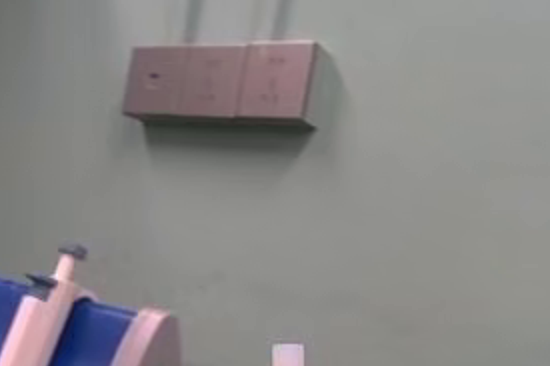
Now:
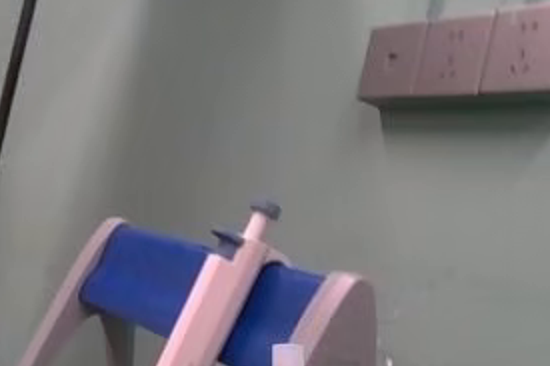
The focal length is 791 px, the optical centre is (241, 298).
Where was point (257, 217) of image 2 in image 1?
[65, 258]
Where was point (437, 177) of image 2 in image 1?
[200, 189]
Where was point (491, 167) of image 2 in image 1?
[247, 182]
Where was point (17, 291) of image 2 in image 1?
out of view
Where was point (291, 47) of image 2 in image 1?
[50, 55]
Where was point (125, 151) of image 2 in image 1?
out of view
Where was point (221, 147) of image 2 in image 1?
out of view
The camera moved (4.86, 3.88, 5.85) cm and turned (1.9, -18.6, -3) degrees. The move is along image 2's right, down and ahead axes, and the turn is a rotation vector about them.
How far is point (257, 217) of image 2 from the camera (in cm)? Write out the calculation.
Match in image 1: (65, 258)
Lens distortion: small
With the camera's turn undone = (65, 258) rotated by (-1.9, 18.6, 3) degrees = (326, 283)
Parallax in x = 326 − 257 = 69 px
Pixels from centre = 326 − 241 = 85 px
Depth = (focal length × move right − pixels from centre × move ahead) / parallax = (791 × 4.86 − 85 × 5.85) / 69 = (3844.26 − 497.25) / 69 = 3347.01 / 69 = 48.5 cm
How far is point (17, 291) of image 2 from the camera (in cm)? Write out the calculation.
Match in image 1: out of view, so can't triangulate
Depth by eye ≈ 171.8 cm
